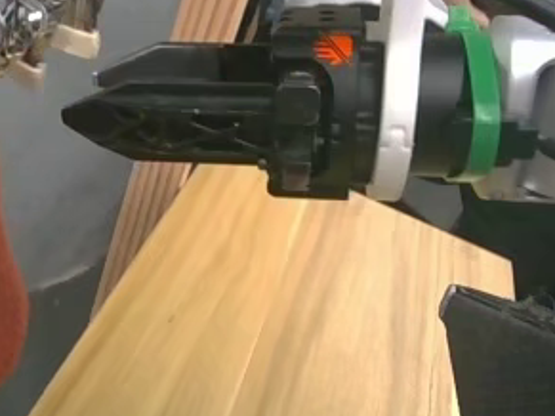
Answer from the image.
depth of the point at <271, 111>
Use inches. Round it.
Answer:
10 inches
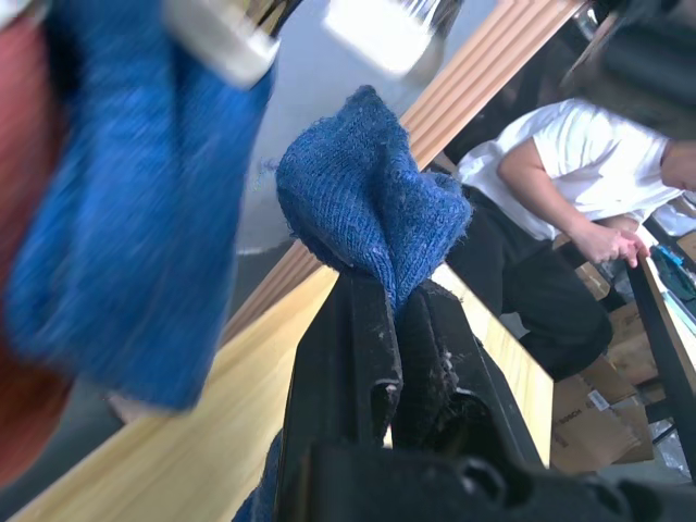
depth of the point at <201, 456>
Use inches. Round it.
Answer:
10 inches
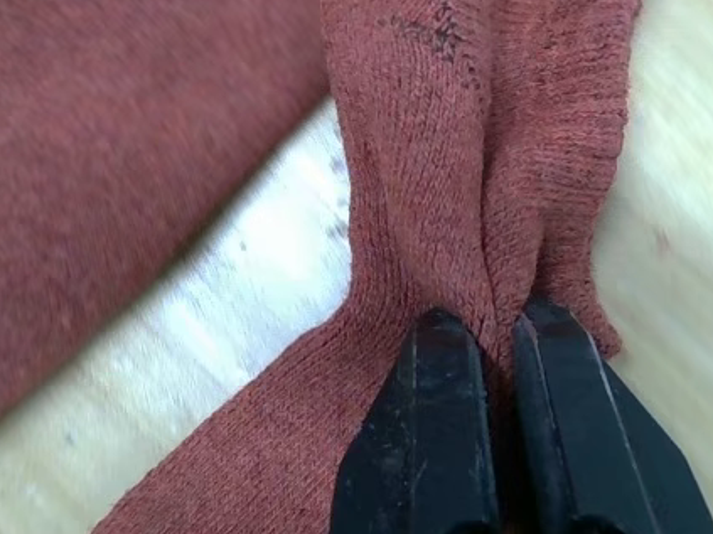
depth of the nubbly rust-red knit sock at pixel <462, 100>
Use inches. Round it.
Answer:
4 inches
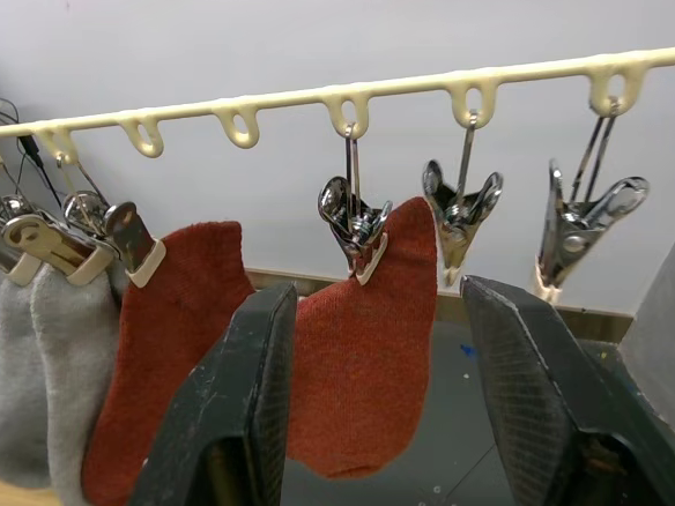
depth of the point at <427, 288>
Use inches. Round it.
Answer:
8 inches
